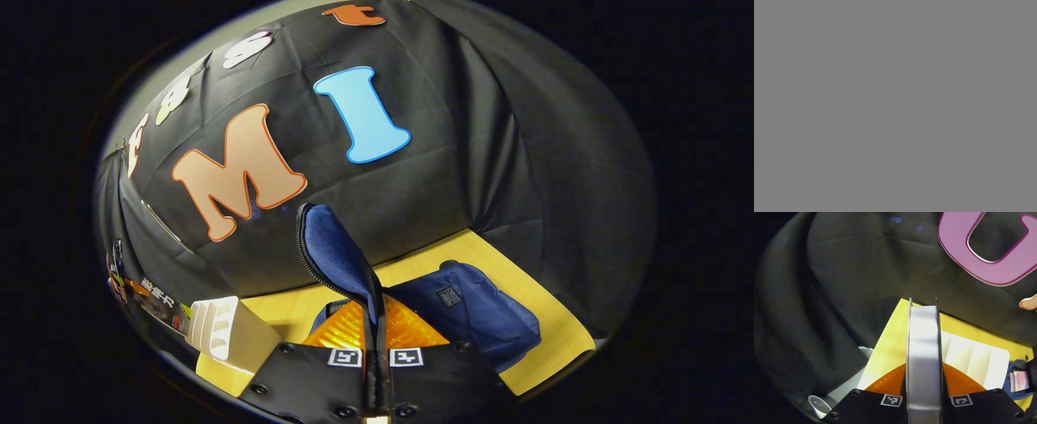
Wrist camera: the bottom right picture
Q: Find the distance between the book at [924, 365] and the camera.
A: about 10.3 centimeters
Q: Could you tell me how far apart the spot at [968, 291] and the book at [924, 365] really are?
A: about 37.6 centimeters
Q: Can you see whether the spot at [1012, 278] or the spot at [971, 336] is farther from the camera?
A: the spot at [971, 336]
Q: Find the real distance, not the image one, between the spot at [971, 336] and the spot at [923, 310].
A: about 54.2 centimeters
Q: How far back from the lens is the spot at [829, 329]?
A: about 53.2 centimeters
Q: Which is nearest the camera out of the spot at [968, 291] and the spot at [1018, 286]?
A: the spot at [1018, 286]
